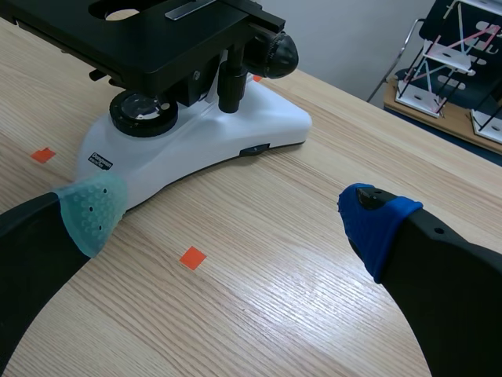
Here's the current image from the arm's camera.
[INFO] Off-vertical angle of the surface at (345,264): 90 degrees
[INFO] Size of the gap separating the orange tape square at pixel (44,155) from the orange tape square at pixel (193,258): 8 in
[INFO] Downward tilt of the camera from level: 53 degrees
